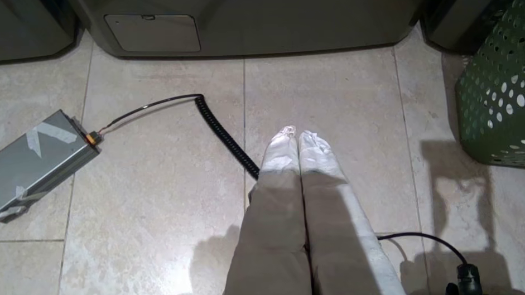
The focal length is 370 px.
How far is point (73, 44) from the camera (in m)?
0.795
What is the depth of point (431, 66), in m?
0.797
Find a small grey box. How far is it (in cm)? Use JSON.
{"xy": [11, 180], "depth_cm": 65.3}
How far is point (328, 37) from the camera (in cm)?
73.6
